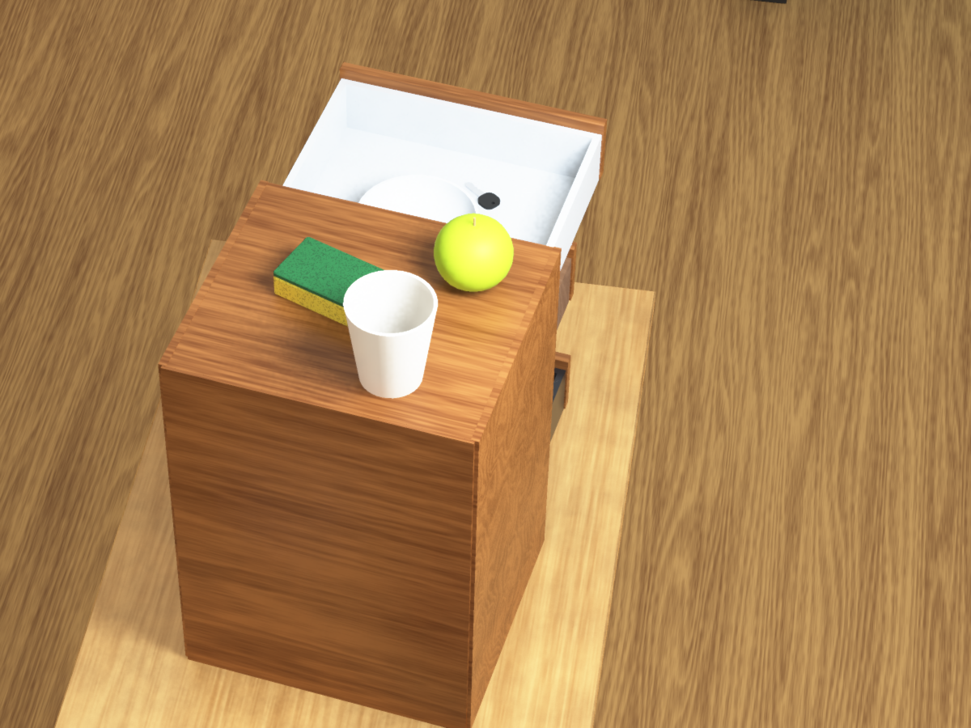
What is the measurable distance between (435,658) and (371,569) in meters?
0.136

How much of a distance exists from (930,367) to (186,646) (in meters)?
1.785

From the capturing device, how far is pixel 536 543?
117.52 inches

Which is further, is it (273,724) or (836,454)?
(836,454)

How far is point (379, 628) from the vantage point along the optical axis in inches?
108.82

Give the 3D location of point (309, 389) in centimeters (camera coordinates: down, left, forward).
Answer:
(2.5, 17.0, 256.3)

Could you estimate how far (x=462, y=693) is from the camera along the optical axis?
2.798 meters

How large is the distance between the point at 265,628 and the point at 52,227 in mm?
1817

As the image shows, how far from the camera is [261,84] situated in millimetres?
4770

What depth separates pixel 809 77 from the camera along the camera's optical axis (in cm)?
481.9

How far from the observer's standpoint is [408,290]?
2546mm

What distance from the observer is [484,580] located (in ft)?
8.918

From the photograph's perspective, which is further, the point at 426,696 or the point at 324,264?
the point at 426,696

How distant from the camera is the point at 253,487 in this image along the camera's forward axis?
8.739 feet

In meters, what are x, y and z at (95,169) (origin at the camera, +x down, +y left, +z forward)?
(-0.338, 0.677, 4.600)

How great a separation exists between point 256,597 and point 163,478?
1.142 feet

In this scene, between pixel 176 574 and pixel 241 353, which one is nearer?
pixel 241 353
